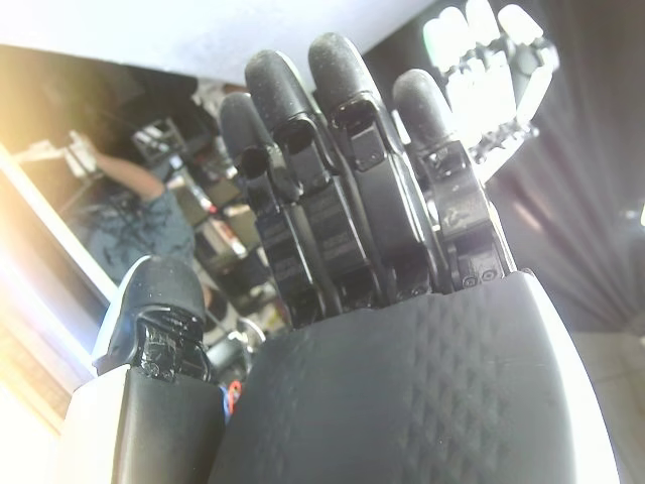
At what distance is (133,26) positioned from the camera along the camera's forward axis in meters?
0.280

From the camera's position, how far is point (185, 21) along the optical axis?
0.313 m

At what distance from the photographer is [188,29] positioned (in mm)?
327

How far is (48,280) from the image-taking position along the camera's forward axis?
42.9 cm

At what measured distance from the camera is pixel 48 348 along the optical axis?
39.4 centimetres

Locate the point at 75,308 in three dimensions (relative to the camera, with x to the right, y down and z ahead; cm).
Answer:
(-36.2, 6.8, 44.1)

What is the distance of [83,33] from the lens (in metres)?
0.255

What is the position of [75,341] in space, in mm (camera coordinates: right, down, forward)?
(-347, 108, 422)

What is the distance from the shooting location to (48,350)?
1.288 ft

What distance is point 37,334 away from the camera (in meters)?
0.391

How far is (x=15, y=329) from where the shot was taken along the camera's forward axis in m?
0.375
